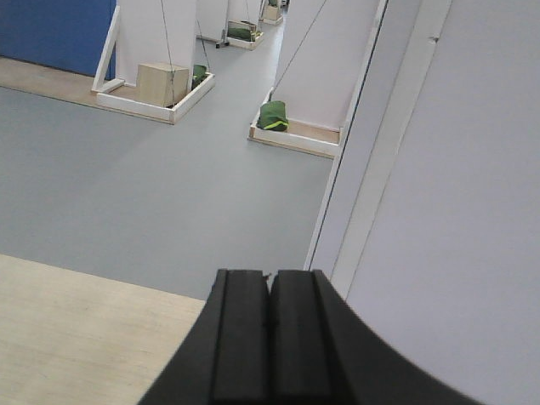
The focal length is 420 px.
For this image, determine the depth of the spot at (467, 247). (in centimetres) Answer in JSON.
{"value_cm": 54.8}

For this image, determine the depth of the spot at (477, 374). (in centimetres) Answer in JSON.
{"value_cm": 63.3}

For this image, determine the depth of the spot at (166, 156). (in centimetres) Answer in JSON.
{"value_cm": 237.6}

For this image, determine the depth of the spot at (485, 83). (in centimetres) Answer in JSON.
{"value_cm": 45.5}

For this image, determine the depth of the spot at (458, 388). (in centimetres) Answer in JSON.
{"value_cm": 64.3}

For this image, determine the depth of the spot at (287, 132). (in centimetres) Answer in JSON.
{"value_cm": 297.2}

